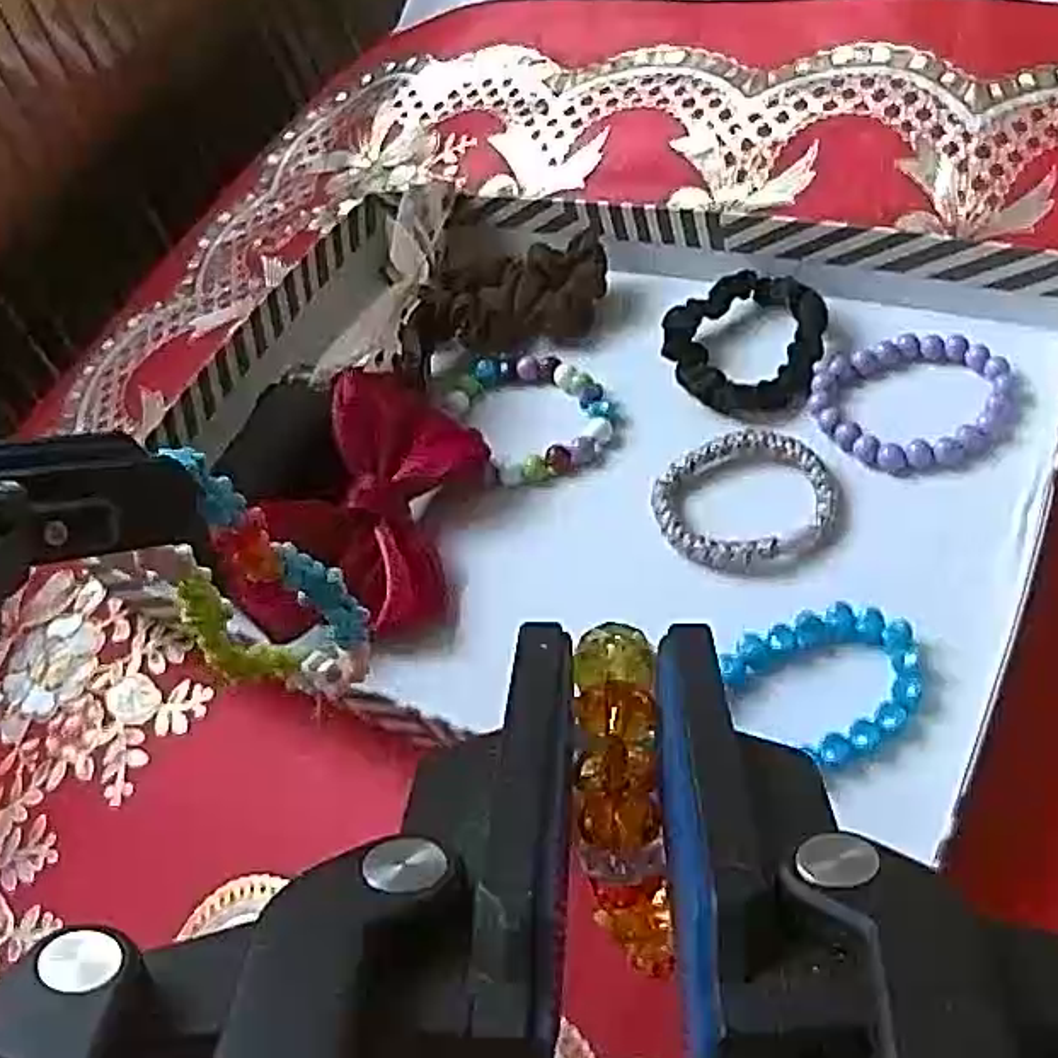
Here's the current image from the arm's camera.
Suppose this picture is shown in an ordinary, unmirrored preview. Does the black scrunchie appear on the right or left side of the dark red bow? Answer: Right.
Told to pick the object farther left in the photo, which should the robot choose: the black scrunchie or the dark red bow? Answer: The dark red bow.
